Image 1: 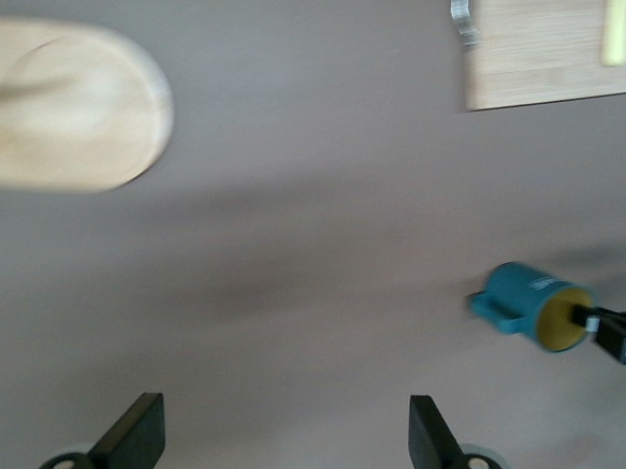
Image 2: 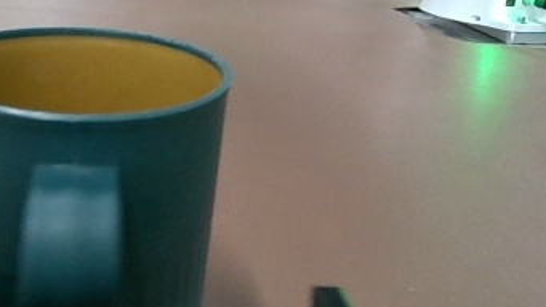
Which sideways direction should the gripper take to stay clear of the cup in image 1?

left

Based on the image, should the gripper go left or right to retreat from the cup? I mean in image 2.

right

